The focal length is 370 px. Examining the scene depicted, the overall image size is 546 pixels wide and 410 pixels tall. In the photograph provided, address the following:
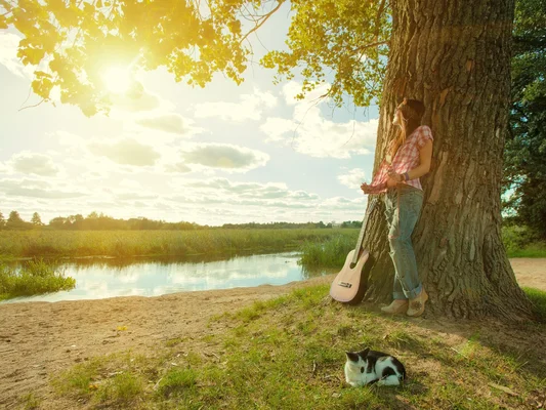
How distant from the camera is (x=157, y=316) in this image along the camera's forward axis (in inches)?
205

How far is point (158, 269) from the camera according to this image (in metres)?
13.9

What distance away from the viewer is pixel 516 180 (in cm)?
1382

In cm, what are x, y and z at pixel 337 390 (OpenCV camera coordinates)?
(42, 121, 243)

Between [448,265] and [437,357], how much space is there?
107 cm

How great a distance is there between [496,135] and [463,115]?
457 mm

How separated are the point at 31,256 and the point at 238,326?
16722 mm

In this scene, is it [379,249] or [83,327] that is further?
[83,327]

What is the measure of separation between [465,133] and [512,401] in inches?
91.1

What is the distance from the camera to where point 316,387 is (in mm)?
2468

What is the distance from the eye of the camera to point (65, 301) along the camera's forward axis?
6.82 metres

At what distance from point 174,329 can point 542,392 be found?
3.36 m

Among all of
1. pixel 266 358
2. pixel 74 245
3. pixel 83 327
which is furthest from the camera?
pixel 74 245

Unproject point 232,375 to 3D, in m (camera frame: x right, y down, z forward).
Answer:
(-0.29, 1.22, 2.66)

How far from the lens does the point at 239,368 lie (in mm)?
2754

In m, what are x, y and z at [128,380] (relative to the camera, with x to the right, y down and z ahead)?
(-1.01, 1.24, 2.64)

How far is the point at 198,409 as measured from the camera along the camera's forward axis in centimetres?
232

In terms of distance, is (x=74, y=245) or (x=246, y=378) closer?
(x=246, y=378)

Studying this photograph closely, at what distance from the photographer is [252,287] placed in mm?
8555

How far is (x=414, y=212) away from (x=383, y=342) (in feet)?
3.83

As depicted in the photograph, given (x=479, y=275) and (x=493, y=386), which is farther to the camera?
(x=479, y=275)

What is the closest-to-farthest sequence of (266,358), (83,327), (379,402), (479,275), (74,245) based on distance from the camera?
(379,402) → (266,358) → (479,275) → (83,327) → (74,245)

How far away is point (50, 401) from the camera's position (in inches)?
99.6
